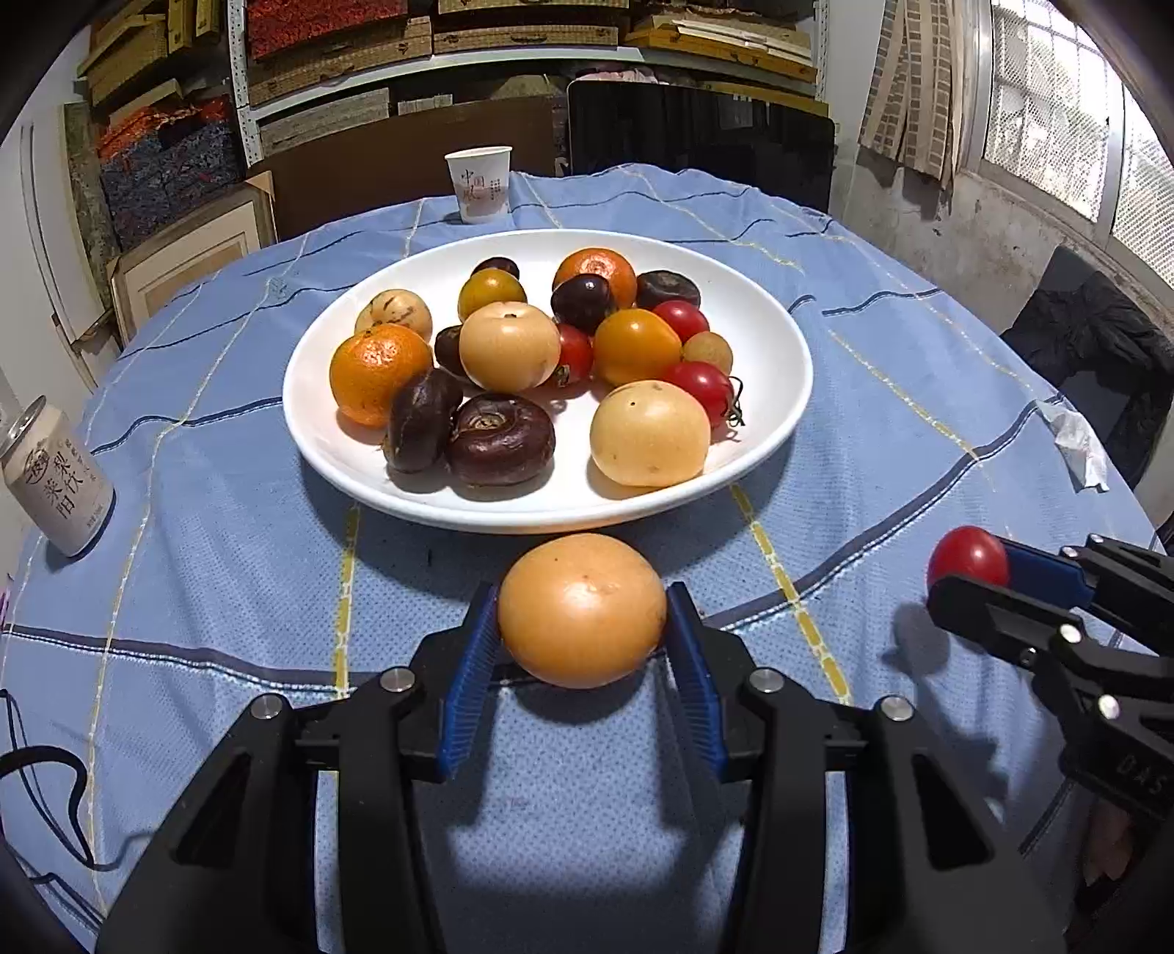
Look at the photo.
Suppose a sound pulse were emitted from the camera. Which would it hit sooner, the large round tan-orange fruit near (580,604) or the paper cup?
=> the large round tan-orange fruit
To swap the pale yellow fruit near (397,306) and the large round tan-orange fruit near (580,604), which way should someone at the camera slide the pale yellow fruit near (397,306), left or right?
=> right
Taking image rows numbered from the top, is the row of the paper cup minus the row of the large round tan-orange fruit near (580,604) positive or negative?
=> negative
If y grows downward from the top of the photo, does the large round tan-orange fruit near (580,604) have a smaller y than the paper cup?
=> no
Rebuilding this photo as paper cutout layers, should the pale yellow fruit near (397,306) be placed in front of the paper cup?
=> yes
